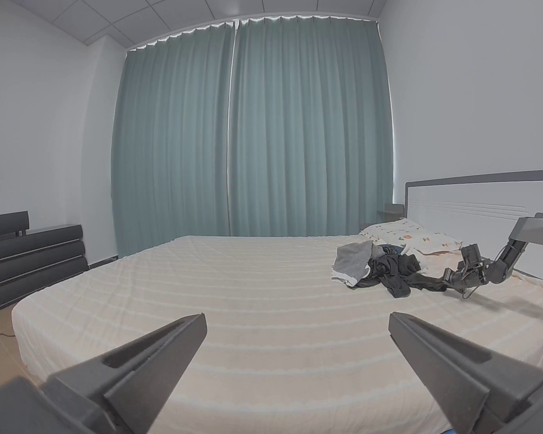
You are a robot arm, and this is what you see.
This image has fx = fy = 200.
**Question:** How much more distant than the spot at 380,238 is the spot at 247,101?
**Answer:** 0.68 metres.

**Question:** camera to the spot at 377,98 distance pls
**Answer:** 1.74 metres.

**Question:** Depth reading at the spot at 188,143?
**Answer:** 2.04 metres.

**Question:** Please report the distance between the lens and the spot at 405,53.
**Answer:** 1.25 metres.

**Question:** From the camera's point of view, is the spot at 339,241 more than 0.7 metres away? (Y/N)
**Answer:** Y.

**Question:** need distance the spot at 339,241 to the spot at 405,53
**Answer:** 1.83 metres.

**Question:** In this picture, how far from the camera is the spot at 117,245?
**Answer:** 2.32 metres.

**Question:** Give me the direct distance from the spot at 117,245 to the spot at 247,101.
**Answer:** 2.41 metres.

